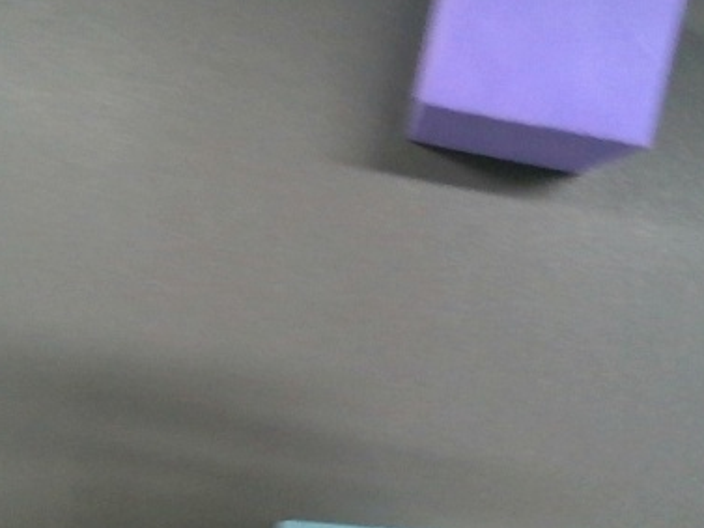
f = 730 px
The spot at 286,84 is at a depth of 26 centimeters.
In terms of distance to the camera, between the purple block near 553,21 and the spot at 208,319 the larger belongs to the spot at 208,319.
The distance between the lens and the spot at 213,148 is 26 centimeters.
